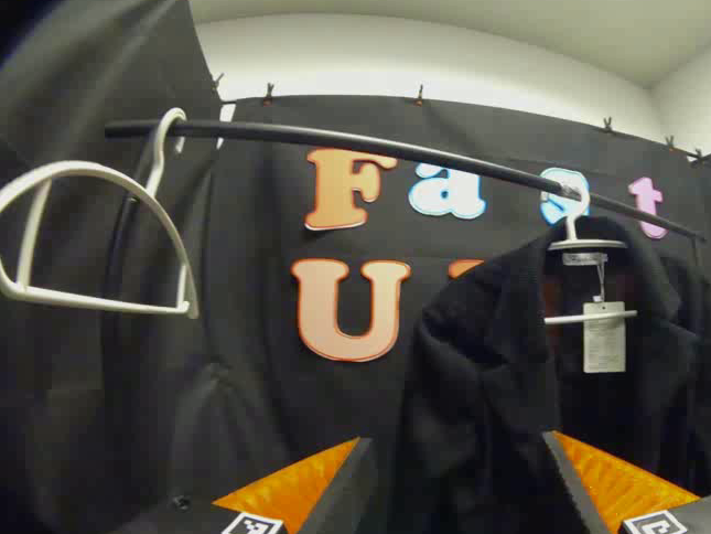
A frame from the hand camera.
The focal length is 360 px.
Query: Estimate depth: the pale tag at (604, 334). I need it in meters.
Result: Its depth is about 0.300 m.
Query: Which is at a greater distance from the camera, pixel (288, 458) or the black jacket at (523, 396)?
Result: Looks like pixel (288, 458).
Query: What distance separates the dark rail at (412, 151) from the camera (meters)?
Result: The dark rail at (412, 151) sits about 0.322 m away.
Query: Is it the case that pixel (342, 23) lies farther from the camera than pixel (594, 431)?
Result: yes
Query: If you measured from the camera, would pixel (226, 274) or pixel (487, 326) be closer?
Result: Closer: pixel (487, 326)
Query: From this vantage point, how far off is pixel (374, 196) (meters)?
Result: I'd estimate 1.019 m.
